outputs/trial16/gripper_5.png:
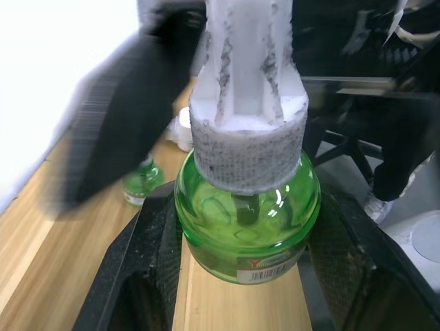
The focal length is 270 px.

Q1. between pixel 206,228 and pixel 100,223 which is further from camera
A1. Given pixel 206,228 and pixel 100,223, the farther one from the lens is pixel 100,223.

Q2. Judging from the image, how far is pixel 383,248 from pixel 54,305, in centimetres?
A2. The actual distance between pixel 383,248 and pixel 54,305 is close to 26.9 cm.

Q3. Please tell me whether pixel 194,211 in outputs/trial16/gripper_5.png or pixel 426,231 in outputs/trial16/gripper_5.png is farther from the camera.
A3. Looking at pixel 194,211 in outputs/trial16/gripper_5.png and pixel 426,231 in outputs/trial16/gripper_5.png, the one further back is pixel 426,231 in outputs/trial16/gripper_5.png.

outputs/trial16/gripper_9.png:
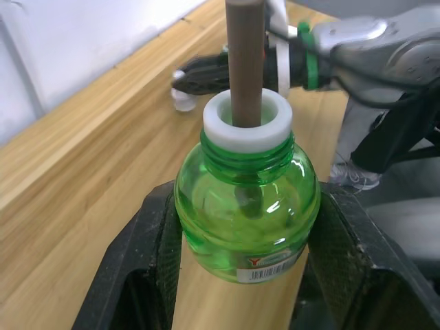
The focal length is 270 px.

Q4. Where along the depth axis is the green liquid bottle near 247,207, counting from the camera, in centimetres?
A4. The distance from the camera to the green liquid bottle near 247,207 is 6.8 cm.

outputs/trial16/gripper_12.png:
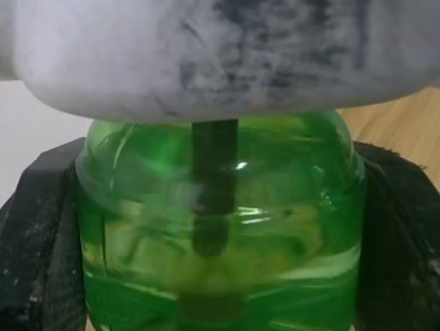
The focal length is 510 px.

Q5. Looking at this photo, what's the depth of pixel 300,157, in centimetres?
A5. The depth of pixel 300,157 is 6.8 cm.

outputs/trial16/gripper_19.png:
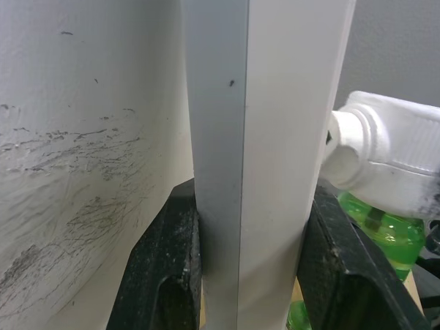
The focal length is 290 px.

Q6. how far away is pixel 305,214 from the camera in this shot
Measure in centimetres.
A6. In this image, the depth of pixel 305,214 is roughly 6.8 cm.

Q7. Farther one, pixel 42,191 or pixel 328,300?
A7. Of pixel 42,191 and pixel 328,300, the more remote from the camera is pixel 42,191.

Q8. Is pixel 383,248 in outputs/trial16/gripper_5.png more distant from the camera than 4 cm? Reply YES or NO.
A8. YES

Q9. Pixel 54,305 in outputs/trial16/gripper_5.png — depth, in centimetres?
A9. Along the camera's viewing axis, pixel 54,305 in outputs/trial16/gripper_5.png is 23.2 cm out.

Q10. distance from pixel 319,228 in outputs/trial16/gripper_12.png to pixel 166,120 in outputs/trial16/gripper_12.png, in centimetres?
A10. The segment joining pixel 319,228 in outputs/trial16/gripper_12.png and pixel 166,120 in outputs/trial16/gripper_12.png has a length of 2.7 cm.

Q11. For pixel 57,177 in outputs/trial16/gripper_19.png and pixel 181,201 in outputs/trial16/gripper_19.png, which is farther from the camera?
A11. Between pixel 181,201 in outputs/trial16/gripper_19.png and pixel 57,177 in outputs/trial16/gripper_19.png, the one that lies farther from the camera is pixel 57,177 in outputs/trial16/gripper_19.png.

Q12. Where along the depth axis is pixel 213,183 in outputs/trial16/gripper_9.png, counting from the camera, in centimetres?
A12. The estimated depth of pixel 213,183 in outputs/trial16/gripper_9.png from the camera is 6.9 cm.

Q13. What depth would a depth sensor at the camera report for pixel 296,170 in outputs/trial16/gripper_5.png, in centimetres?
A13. In camera coordinates, pixel 296,170 in outputs/trial16/gripper_5.png has a depth of 6.8 cm.

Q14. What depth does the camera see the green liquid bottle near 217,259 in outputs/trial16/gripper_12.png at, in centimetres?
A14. The camera is separated from the green liquid bottle near 217,259 in outputs/trial16/gripper_12.png by 6.7 cm.

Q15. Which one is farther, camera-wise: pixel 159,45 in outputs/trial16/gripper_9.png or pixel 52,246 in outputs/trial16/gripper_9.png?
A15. Between pixel 159,45 in outputs/trial16/gripper_9.png and pixel 52,246 in outputs/trial16/gripper_9.png, the more distant from the lens is pixel 159,45 in outputs/trial16/gripper_9.png.

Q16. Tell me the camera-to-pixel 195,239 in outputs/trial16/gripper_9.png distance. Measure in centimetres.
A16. Pixel 195,239 in outputs/trial16/gripper_9.png lies at roughly 7.6 cm from the camera.

